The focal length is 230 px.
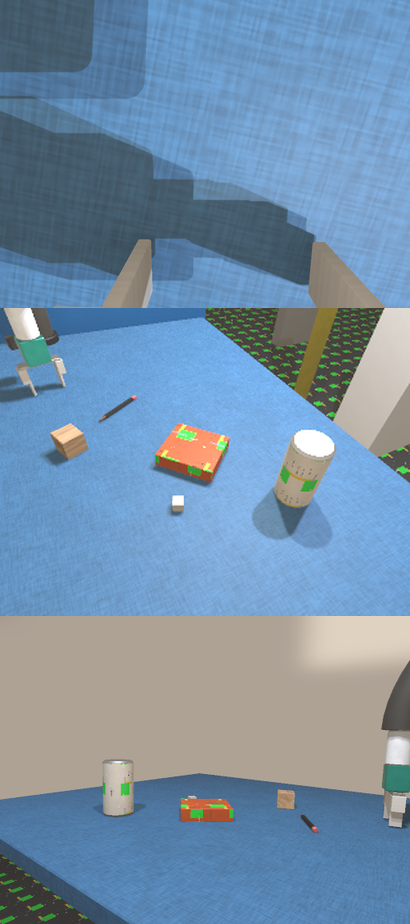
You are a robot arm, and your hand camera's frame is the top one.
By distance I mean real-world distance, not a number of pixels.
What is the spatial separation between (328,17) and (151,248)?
10.7 cm

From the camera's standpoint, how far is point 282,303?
0.320 ft

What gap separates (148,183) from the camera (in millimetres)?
89

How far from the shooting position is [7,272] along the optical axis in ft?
0.313

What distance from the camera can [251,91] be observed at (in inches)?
3.29

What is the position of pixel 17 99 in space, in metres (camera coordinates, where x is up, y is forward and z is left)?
(0.020, 0.084, 0.068)

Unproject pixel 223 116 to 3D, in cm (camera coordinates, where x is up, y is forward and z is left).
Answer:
(1.4, 8.5, -0.7)

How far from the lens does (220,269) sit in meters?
0.095

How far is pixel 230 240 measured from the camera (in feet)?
0.305

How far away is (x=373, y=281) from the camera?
0.096 m

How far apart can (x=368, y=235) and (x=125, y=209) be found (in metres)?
0.097

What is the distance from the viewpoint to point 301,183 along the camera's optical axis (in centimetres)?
8.9

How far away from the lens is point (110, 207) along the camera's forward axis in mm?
91

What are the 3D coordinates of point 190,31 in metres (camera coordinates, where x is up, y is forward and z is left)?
(0.042, 0.080, 0.005)
